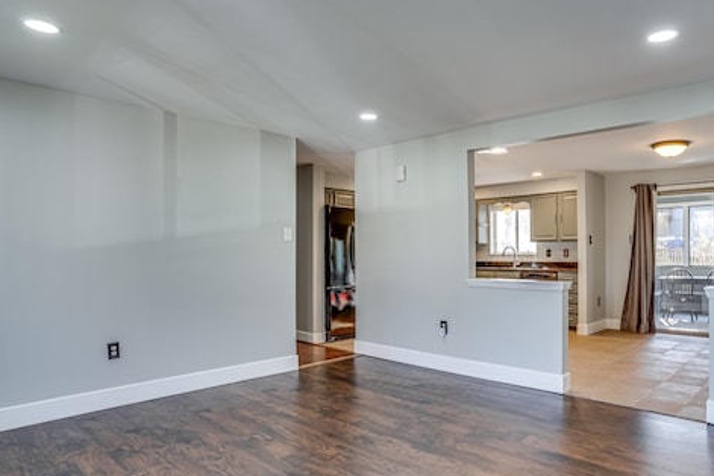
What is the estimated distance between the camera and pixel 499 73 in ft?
10.1

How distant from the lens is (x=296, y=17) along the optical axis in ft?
8.13

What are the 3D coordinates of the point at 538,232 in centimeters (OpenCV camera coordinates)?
(286, -8, 732)

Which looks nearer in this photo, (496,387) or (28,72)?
(28,72)

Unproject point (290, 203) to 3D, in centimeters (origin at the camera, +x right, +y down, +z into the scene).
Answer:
(-64, -33, 487)

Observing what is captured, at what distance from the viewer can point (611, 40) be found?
2511 mm

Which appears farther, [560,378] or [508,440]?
[560,378]

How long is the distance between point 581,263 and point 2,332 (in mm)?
6291

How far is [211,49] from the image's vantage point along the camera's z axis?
9.47 ft

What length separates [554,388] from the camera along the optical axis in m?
3.70

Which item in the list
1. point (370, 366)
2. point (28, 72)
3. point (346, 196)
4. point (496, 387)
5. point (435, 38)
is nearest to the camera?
point (435, 38)

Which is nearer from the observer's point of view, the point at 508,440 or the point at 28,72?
the point at 508,440

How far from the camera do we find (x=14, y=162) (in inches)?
137

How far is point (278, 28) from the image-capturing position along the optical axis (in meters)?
2.60

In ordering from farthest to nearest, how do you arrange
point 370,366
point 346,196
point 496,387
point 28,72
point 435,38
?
point 346,196
point 370,366
point 496,387
point 28,72
point 435,38

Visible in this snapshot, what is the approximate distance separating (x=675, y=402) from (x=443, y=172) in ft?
8.94

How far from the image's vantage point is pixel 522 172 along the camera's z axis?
6.58m

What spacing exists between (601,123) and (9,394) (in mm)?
4512

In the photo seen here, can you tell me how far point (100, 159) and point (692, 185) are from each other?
269 inches

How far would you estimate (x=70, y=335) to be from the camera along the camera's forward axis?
362cm

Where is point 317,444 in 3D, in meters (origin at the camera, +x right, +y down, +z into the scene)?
(-0.22, 1.21, 2.83)

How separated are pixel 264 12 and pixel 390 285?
317 cm

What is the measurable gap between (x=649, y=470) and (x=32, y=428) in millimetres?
3734
